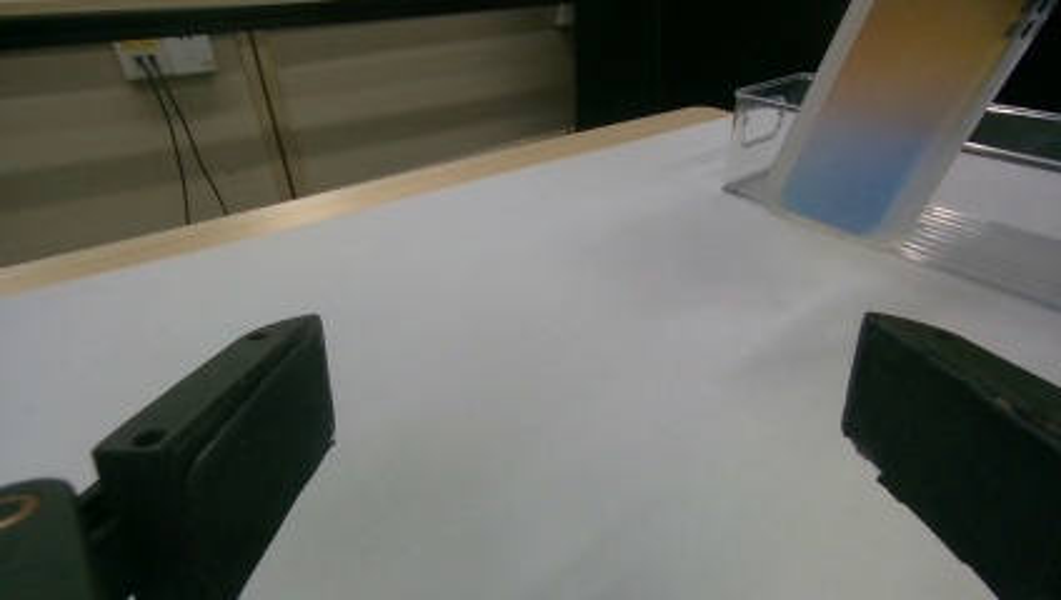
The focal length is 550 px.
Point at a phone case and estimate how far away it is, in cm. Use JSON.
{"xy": [922, 56], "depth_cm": 21.4}
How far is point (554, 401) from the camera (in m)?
0.234
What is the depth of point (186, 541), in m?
0.059
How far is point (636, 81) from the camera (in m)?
1.344
